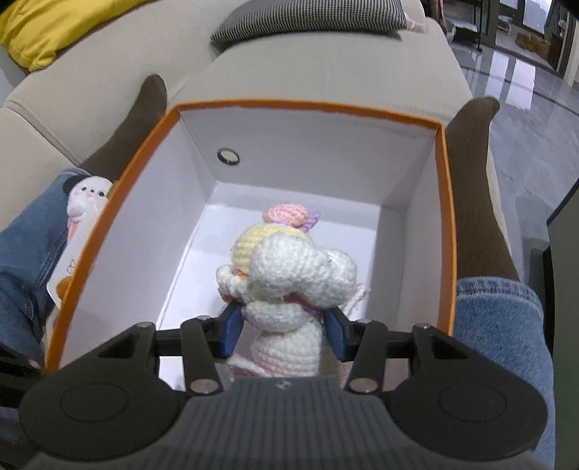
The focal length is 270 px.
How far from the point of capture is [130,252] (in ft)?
0.64

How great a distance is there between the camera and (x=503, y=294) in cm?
12.7

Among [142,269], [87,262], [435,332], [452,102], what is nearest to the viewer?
[435,332]

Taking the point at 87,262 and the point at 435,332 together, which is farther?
the point at 87,262

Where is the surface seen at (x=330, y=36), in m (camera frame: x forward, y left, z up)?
(0.499, -0.092, 0.497)

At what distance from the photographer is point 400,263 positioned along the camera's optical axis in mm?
218

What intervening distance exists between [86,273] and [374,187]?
24.2cm

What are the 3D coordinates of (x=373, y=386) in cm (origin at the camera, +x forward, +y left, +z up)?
(5.7, -2.0, -3.4)

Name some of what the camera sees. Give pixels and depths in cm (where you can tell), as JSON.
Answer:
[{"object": "crocheted doll", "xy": [289, 274], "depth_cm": 10.5}, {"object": "orange-rimmed box", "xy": [447, 216]}]

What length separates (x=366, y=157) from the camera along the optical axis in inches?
7.89

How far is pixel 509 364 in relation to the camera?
0.10 m

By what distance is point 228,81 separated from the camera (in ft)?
1.45

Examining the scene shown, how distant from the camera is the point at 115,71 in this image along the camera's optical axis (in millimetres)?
387

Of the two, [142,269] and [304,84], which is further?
[304,84]

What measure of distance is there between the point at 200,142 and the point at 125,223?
10.2 cm

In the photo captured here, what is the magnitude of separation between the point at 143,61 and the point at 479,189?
662mm

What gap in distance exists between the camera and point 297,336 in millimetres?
118

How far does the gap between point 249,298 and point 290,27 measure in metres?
0.70
